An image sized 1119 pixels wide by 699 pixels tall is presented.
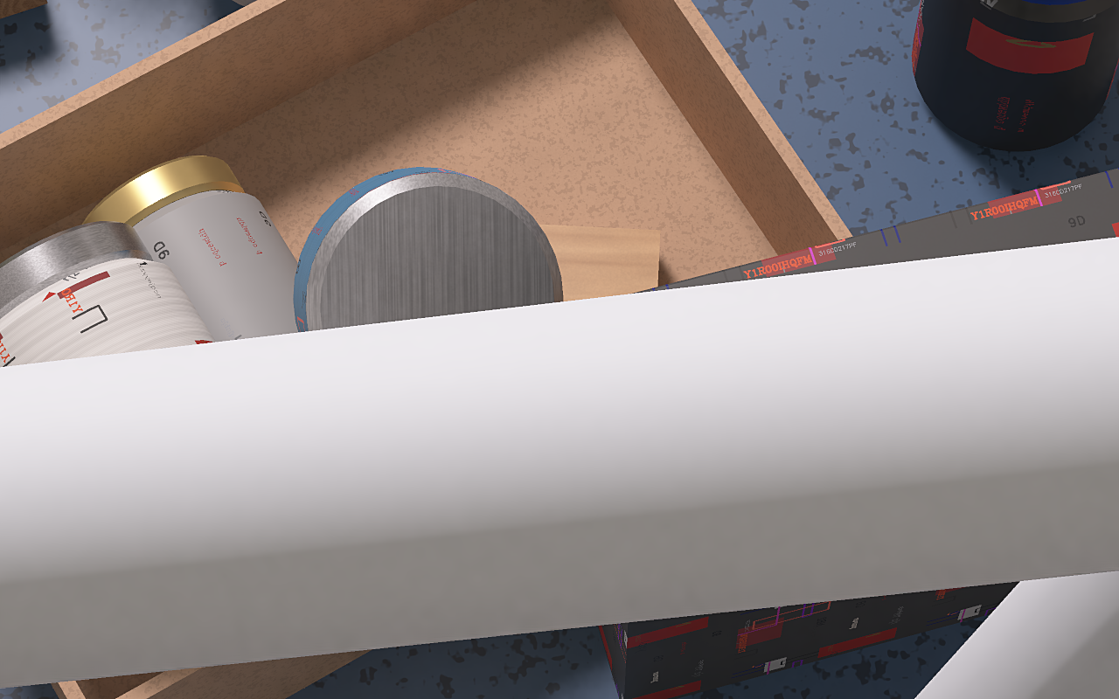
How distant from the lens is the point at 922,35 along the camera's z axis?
4.182 feet

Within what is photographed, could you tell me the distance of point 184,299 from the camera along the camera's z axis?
1.162 m

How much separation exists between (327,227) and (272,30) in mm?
115

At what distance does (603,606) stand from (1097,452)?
0.325ft

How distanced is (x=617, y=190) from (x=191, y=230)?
0.165 metres

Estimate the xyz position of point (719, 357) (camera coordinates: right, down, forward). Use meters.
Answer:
(0.030, 0.002, 0.678)

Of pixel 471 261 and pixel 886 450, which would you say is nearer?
pixel 886 450

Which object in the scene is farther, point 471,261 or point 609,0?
point 609,0

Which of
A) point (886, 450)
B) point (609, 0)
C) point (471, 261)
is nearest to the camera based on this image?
point (886, 450)

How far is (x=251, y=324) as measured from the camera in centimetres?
120.1

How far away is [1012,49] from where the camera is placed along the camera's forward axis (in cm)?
122.3

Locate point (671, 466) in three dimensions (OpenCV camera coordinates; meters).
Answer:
(0.021, 0.022, 0.674)

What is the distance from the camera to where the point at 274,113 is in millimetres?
1304

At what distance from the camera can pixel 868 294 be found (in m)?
0.683

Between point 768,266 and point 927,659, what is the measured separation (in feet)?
0.770

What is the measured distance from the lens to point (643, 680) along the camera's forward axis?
119.2 centimetres

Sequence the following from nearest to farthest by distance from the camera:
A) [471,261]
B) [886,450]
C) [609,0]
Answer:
[886,450], [471,261], [609,0]

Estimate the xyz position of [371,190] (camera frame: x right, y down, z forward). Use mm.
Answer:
(-61, -51, 1163)

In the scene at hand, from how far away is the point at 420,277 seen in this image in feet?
3.823

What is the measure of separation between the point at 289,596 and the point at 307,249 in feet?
1.630

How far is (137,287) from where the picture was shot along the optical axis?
3.757 ft

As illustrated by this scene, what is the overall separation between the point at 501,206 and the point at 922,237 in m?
0.174
